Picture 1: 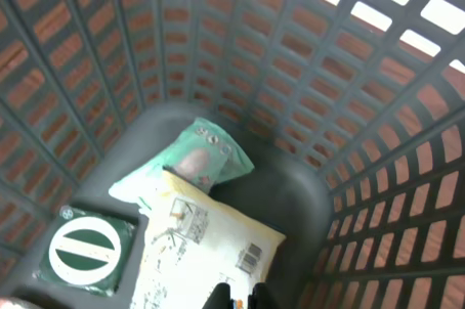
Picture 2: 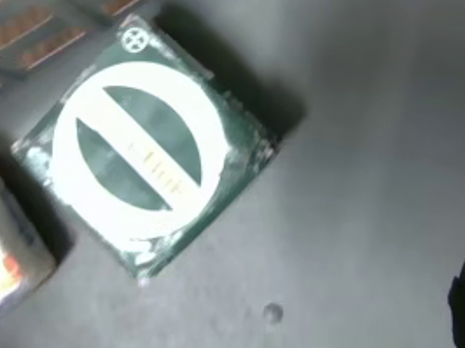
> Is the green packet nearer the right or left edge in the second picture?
Left.
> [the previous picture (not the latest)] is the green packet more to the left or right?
Left.
